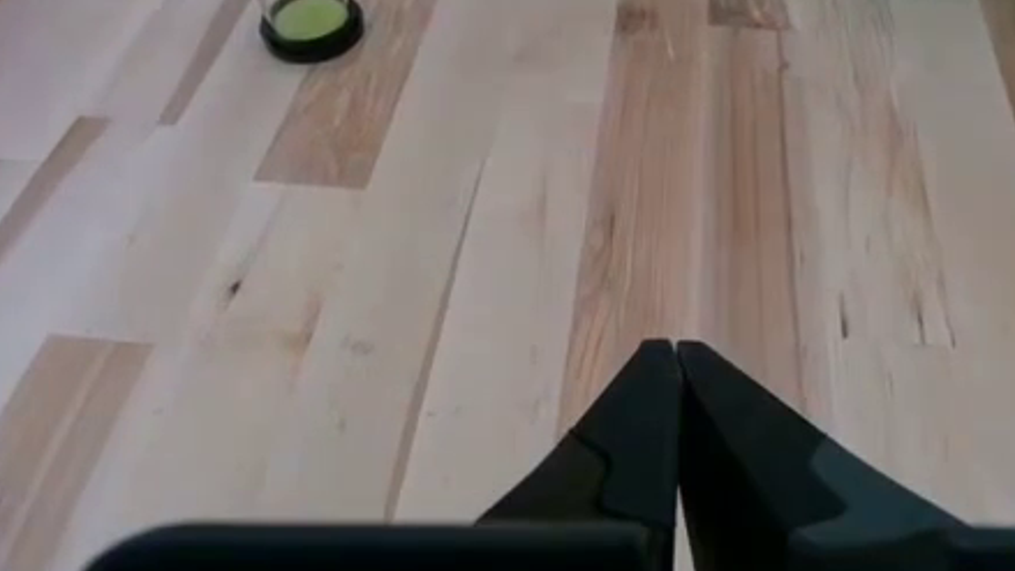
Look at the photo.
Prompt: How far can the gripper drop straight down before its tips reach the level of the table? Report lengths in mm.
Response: 126

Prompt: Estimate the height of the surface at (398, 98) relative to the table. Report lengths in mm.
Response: 0

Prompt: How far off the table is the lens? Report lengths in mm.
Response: 225

